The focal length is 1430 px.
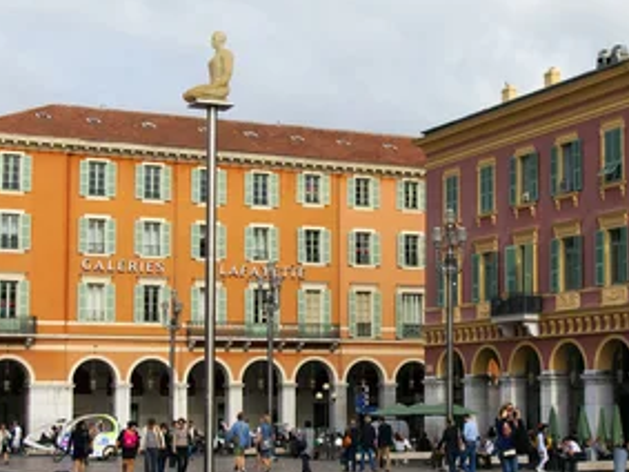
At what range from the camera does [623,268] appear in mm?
48247

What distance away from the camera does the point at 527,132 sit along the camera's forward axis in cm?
5331

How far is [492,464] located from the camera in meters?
46.4

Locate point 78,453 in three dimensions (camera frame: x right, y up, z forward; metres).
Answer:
(-6.14, -5.64, 37.09)

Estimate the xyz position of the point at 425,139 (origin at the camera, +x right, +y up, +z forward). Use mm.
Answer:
(4624, 4024, 59636)

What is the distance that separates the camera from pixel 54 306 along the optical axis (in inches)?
2831

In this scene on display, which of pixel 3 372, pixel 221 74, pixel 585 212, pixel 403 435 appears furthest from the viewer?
pixel 3 372

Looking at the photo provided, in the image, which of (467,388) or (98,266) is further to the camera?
(98,266)

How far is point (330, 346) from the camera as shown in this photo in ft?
253

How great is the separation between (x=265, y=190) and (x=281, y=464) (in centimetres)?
2849

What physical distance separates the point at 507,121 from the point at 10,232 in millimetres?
28524

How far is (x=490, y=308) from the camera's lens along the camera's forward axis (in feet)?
181

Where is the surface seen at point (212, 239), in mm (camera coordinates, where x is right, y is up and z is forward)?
(-2693, -89, 37590)

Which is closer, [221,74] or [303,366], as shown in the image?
[221,74]

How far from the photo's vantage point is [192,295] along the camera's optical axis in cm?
7527

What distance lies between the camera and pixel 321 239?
7845 cm

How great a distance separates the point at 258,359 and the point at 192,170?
35.2 feet

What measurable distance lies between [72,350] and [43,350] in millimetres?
1448

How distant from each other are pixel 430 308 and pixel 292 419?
18362 mm

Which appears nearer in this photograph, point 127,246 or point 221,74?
point 221,74

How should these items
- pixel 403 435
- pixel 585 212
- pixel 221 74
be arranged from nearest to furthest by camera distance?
pixel 221 74
pixel 585 212
pixel 403 435

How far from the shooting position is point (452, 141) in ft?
190

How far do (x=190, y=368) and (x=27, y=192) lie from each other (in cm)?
1250
